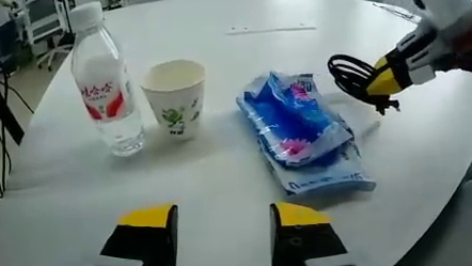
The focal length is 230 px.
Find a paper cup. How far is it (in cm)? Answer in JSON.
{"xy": [175, 98], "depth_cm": 22.9}
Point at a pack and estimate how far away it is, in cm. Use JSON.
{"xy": [304, 131], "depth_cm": 24.4}
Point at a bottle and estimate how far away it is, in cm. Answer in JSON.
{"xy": [107, 83], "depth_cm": 19.2}
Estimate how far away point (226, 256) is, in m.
0.165
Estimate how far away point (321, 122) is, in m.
0.237
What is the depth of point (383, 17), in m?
0.925
